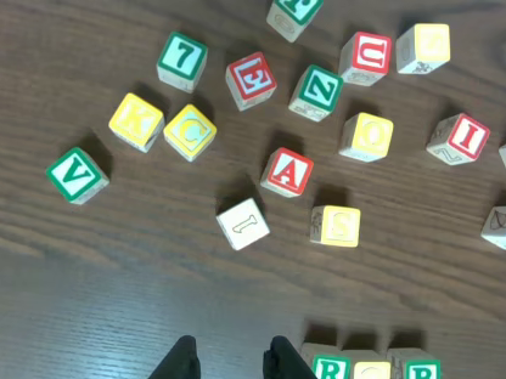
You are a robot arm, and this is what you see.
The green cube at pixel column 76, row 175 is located 22.9 cm from the end effector's fingertips.
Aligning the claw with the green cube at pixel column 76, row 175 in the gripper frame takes 11.0 cm left and 2.5 cm down.
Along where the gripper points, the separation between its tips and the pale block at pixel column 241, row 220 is 19.7 cm.
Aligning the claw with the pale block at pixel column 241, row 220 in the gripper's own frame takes 1.0 cm right and 6.0 cm down.
